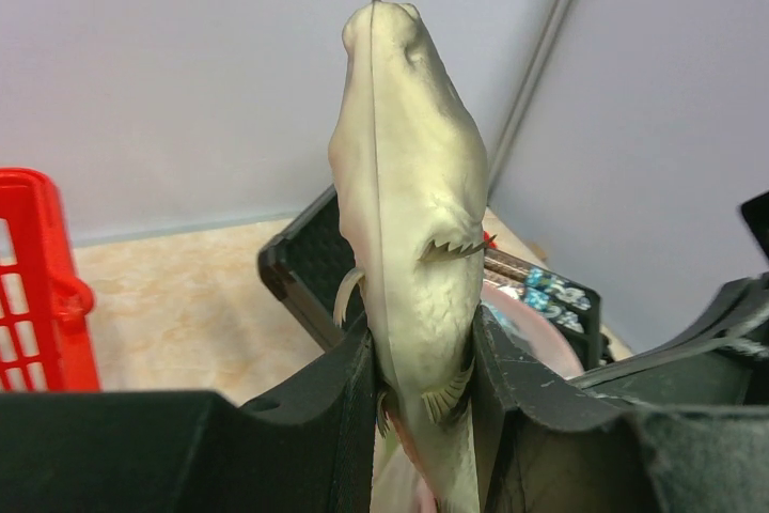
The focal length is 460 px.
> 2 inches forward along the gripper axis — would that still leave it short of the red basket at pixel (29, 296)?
yes
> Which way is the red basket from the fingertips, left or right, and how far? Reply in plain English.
My estimate is 12.1 inches left.
